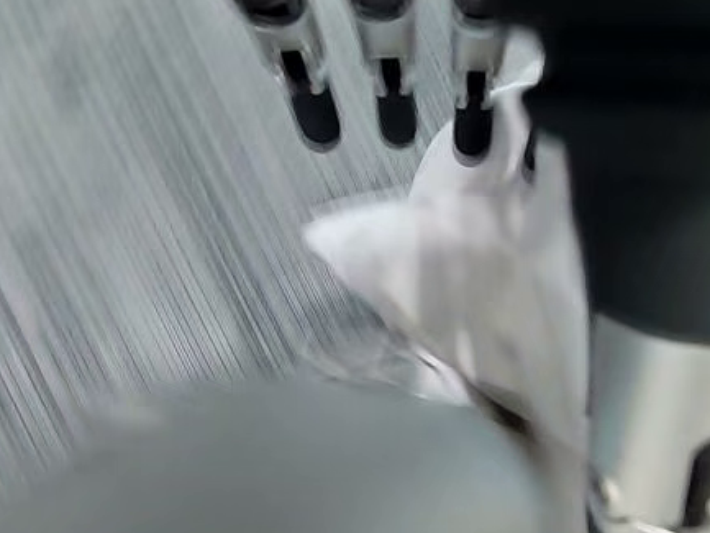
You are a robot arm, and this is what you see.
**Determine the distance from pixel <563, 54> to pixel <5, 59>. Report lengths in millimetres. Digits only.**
786

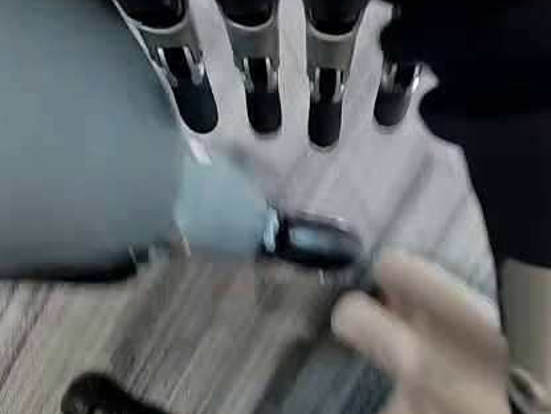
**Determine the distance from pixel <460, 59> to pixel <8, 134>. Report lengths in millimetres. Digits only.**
140

